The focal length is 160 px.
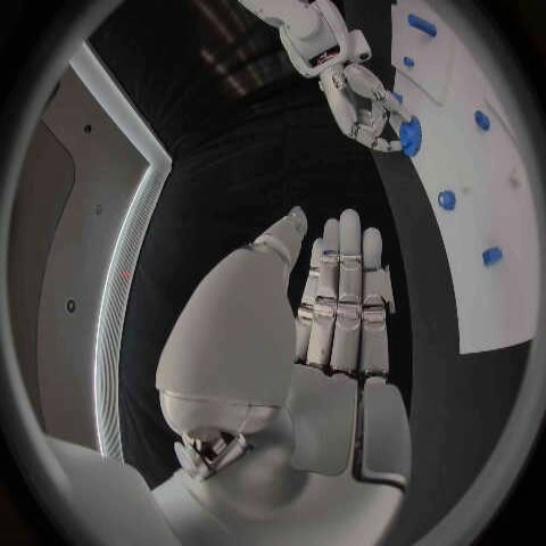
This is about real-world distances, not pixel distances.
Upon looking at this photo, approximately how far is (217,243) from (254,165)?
488 mm

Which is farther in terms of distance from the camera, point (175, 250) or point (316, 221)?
point (175, 250)

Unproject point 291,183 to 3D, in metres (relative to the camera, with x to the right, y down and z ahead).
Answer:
(0.082, -0.394, 0.797)

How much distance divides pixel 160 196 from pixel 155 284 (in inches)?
34.10

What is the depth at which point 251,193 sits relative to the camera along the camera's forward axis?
862 millimetres

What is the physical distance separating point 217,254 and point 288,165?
58.6 centimetres

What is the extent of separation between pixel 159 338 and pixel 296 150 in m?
1.30

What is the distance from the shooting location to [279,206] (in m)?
0.78

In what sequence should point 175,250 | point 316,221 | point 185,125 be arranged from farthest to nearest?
point 185,125 > point 175,250 > point 316,221

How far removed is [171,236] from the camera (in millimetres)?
1012

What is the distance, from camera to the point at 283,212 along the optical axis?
0.76 metres

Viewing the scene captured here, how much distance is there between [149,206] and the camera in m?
1.21

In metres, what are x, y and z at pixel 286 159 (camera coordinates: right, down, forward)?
(0.058, -0.564, 0.866)

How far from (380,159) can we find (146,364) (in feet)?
4.86

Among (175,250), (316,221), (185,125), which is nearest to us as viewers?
(316,221)

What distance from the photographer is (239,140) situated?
1.09 m

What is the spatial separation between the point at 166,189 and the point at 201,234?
0.92 metres

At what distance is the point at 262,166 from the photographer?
0.91m

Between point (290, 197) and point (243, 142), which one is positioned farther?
point (243, 142)

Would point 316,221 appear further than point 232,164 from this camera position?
No

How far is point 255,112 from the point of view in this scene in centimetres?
118.1

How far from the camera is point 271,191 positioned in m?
0.82

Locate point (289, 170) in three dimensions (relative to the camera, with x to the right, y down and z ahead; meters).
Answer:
(0.074, -0.483, 0.830)
